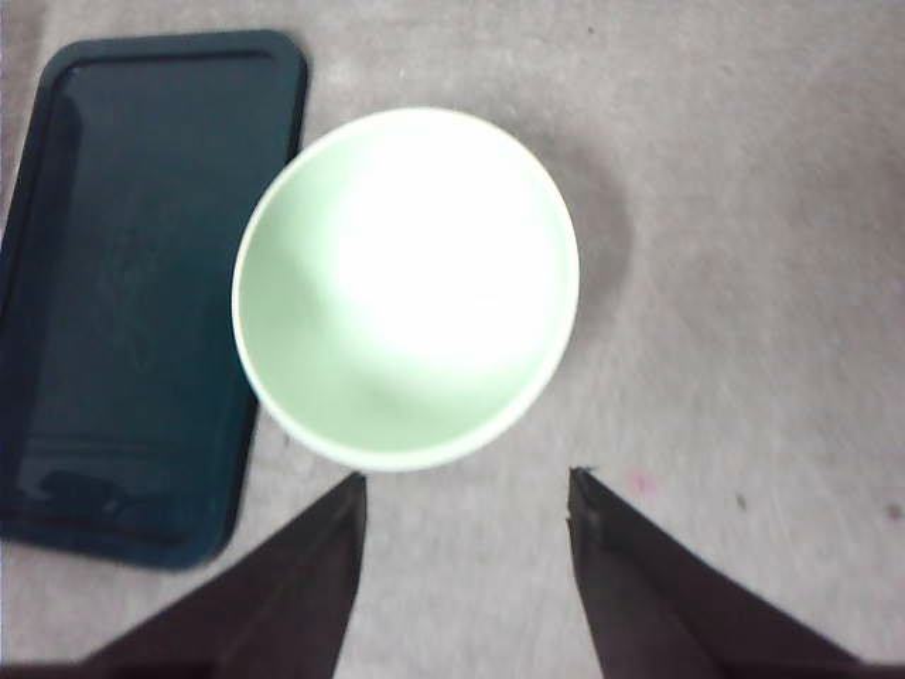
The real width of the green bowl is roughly 14 cm.
